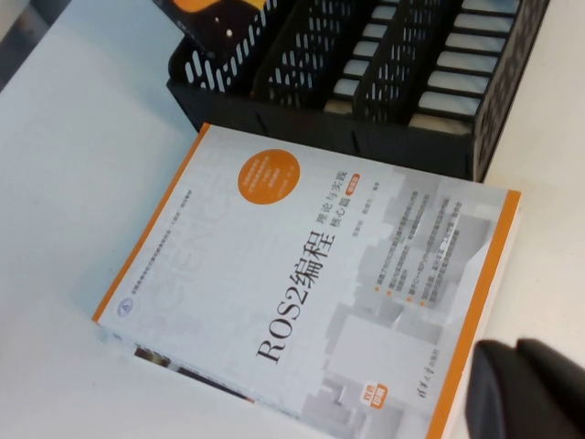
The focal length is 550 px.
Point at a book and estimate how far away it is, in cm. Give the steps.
Position in the image: (313, 283)
Opposite edges: (148, 226), (481, 331)
Apparent span = sqrt((481 - 148)^2 + (331 - 226)^2) = 349 px
True span ≈ 26.4 cm
Depth = focal length * true span / apparent span = 550 * 26.4 / 349 = 41.6 cm
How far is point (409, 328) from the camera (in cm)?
35.5
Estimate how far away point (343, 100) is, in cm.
52.4
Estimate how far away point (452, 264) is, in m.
0.366
